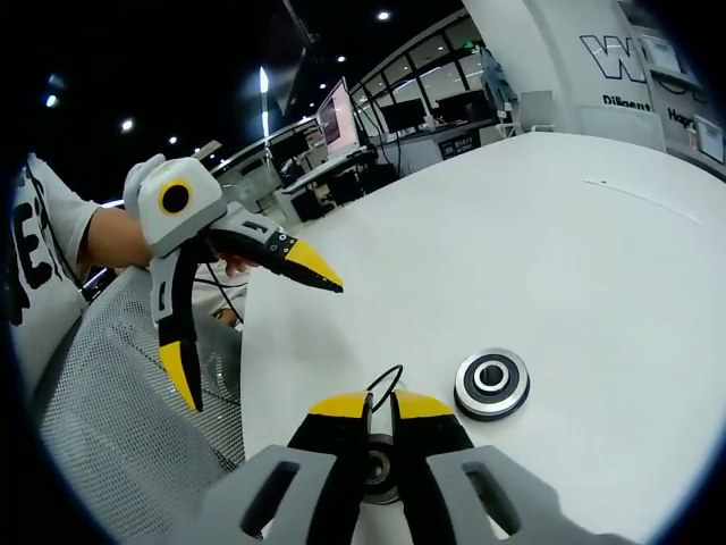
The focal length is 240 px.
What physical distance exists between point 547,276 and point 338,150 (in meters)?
0.749

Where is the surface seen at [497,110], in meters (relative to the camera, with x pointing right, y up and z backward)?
(1.116, 1.505, -1.553)

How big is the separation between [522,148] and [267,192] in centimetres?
449.3

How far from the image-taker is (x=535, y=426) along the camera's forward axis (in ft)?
0.293

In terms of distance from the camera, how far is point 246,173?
390.7 cm

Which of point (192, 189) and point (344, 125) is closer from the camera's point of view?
point (192, 189)

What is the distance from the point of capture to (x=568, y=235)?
0.192m

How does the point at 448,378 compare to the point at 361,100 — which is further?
the point at 361,100

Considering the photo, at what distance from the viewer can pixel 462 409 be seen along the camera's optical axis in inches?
4.43

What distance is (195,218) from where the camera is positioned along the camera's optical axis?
0.486 ft

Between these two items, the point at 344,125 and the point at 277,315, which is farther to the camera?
the point at 344,125

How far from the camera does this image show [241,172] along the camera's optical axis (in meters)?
3.876

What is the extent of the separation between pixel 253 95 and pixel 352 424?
4220 mm

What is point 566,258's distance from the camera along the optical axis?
17.2 cm

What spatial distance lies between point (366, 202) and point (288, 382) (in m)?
0.450

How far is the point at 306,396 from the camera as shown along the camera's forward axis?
0.169 metres

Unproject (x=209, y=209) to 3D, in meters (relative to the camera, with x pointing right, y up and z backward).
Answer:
(-0.132, 0.056, -0.155)

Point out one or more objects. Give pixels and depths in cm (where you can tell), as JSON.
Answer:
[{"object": "ring", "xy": [386, 383]}, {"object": "free wheel", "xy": [490, 383], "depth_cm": 10.9}]
